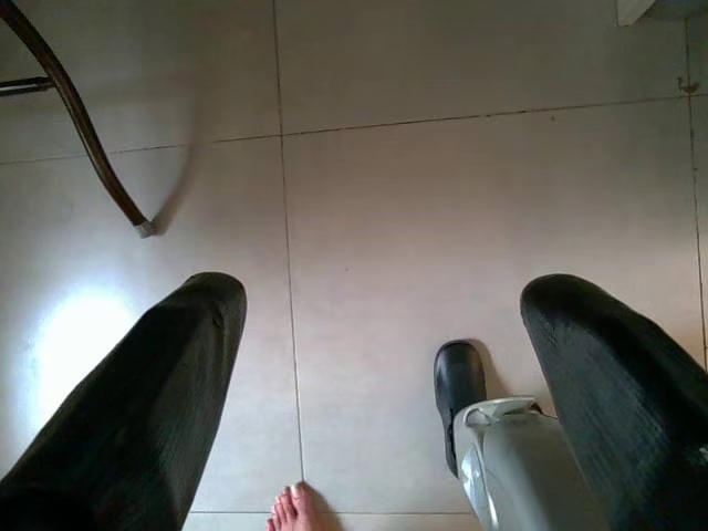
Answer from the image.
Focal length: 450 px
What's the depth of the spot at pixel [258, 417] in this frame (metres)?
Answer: 0.657 metres or so.
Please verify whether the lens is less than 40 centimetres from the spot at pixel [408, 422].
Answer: no
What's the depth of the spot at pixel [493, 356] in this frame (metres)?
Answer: 0.624 metres.
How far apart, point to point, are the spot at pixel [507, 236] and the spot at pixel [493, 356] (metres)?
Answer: Approximately 0.168 metres.
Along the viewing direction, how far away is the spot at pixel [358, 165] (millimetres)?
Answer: Looks like 632 millimetres.
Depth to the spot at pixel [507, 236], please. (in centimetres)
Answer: The spot at pixel [507, 236] sits about 61.8 centimetres away.
